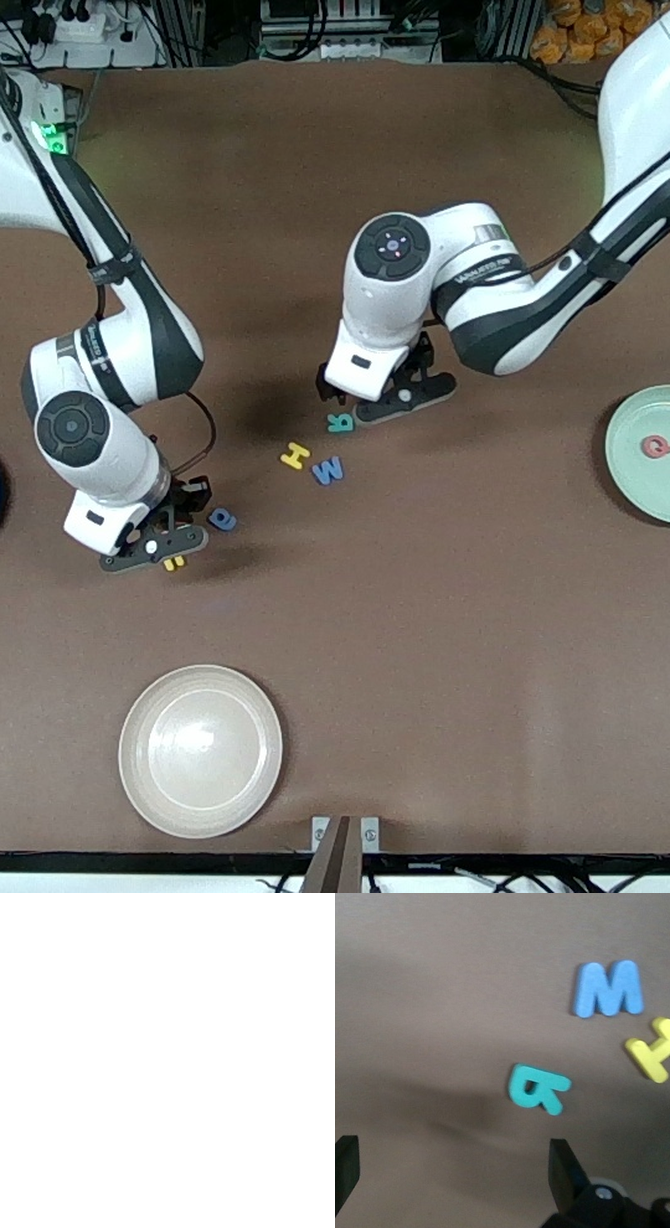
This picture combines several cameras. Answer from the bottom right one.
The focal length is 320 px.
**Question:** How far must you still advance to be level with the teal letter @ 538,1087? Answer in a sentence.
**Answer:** Projected onto the approach axis, the distance from the fingertips to the teal letter @ 538,1087 comes to 1.3 inches.

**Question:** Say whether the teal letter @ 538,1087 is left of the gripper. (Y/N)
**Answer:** N

